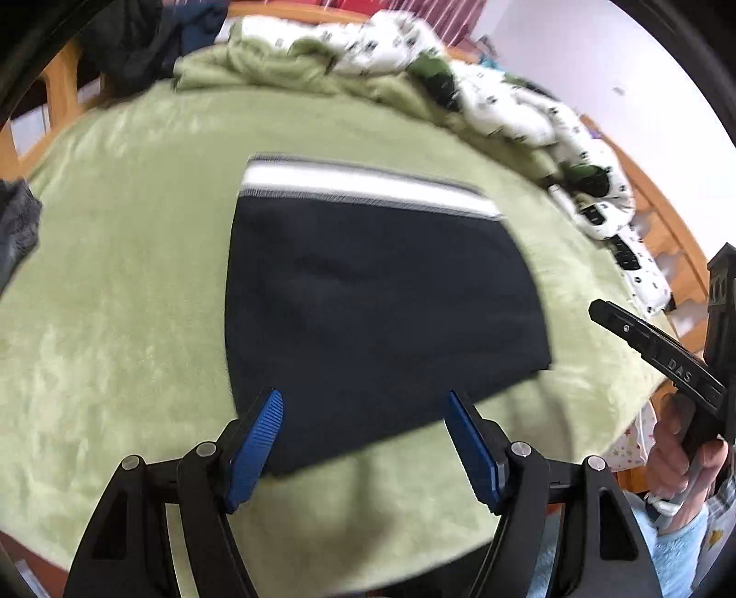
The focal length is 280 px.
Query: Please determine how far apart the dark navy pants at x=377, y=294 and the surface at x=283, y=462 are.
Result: 14.8 cm.
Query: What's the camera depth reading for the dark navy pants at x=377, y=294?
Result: 23.3 cm.
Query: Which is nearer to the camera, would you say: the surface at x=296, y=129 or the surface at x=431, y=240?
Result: The surface at x=431, y=240.
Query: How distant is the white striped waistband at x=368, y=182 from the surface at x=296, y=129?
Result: 26.0 cm.
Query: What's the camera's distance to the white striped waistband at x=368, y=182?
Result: 27.4 cm.
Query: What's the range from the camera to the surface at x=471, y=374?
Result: 20.9 cm.
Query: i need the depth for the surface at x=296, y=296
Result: 21.6 cm.
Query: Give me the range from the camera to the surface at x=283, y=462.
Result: 15.9 cm.
